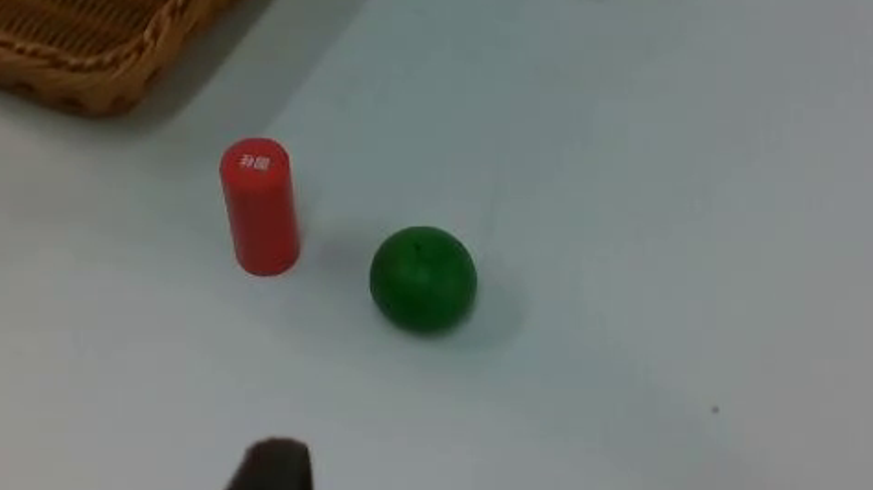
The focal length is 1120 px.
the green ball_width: 4.2 cm
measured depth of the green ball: 43.9 cm
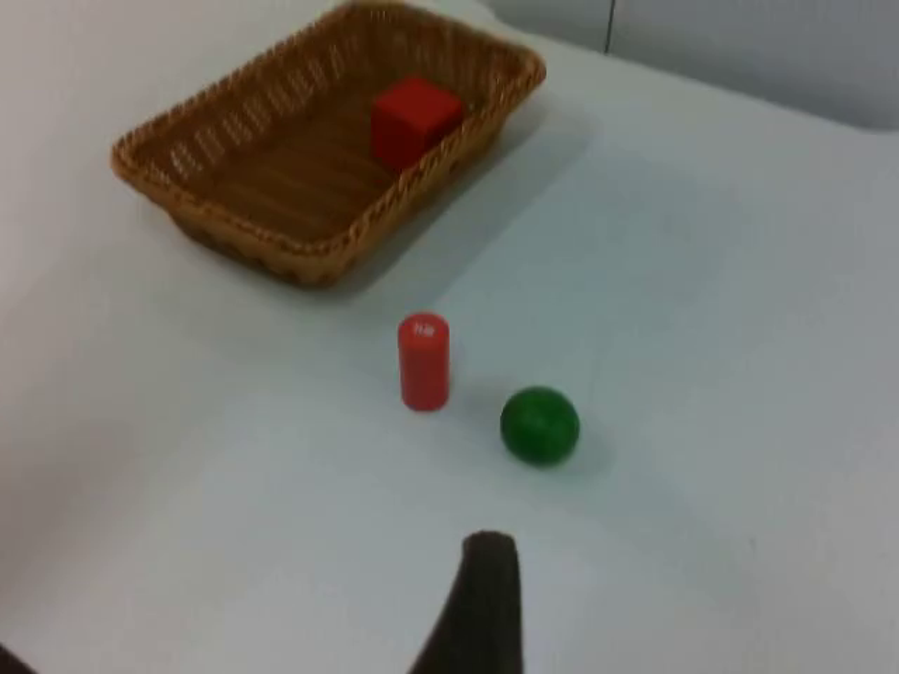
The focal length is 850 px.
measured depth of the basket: 64.6 cm
